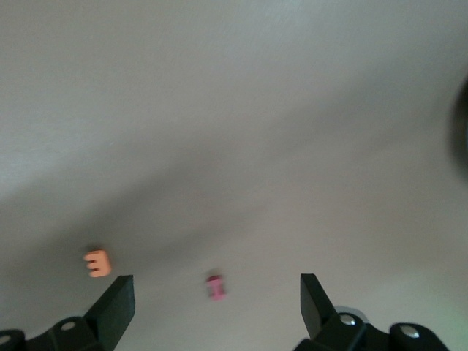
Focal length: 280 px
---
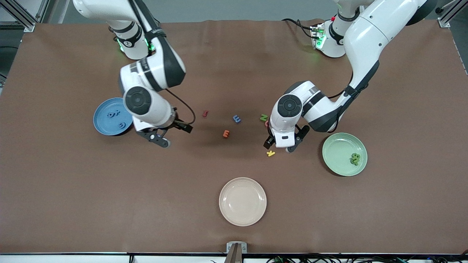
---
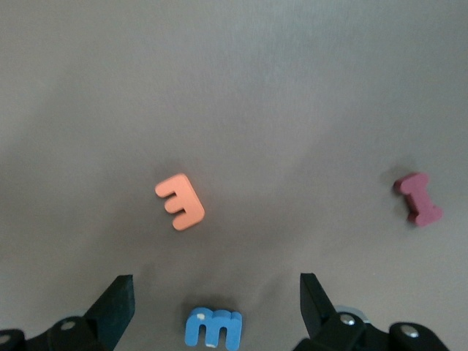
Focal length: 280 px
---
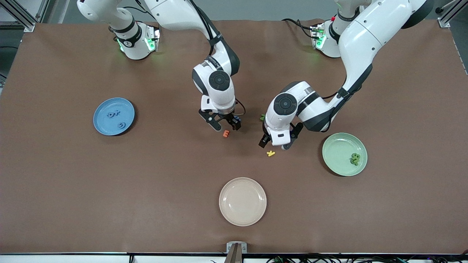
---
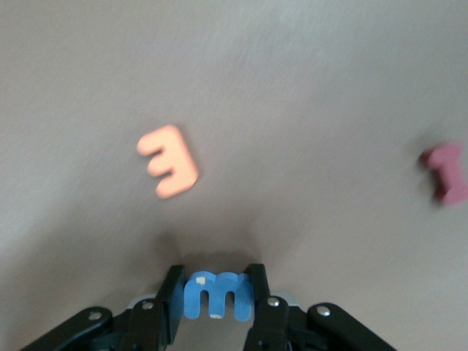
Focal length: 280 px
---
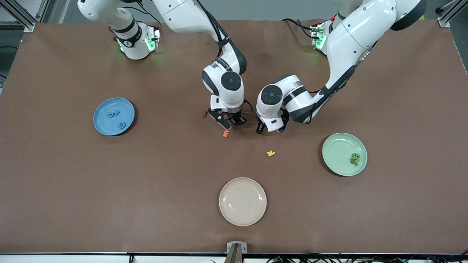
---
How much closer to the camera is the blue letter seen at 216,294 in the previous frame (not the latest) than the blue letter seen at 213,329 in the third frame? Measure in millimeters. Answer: 39 mm
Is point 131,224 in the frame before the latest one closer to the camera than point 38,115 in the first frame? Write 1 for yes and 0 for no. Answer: 1
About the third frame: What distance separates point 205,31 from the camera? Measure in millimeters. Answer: 168 mm
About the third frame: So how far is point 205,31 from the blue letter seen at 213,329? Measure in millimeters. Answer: 188 mm
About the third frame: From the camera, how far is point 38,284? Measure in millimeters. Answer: 192 mm
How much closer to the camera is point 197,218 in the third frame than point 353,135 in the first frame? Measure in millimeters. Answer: 141 mm
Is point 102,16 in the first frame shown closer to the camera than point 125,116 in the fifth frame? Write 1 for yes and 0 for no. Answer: 0
